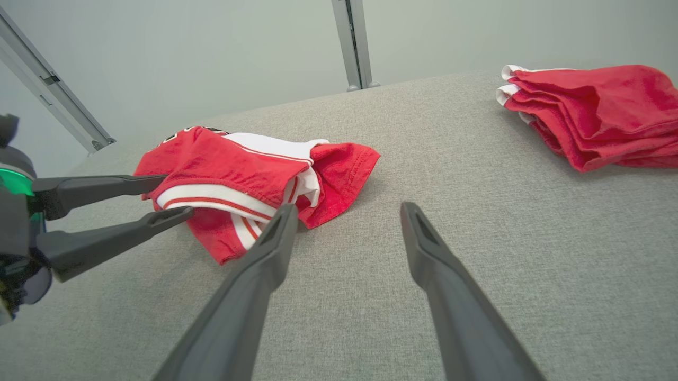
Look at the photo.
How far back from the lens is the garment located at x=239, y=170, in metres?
~0.207 m
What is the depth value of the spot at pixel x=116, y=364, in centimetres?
~21.1 cm
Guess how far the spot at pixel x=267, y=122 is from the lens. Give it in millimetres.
~433 mm
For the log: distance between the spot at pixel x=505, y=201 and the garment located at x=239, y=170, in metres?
~0.226 m
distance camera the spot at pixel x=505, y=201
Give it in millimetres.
~225 mm
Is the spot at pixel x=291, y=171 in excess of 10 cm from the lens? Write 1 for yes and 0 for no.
1
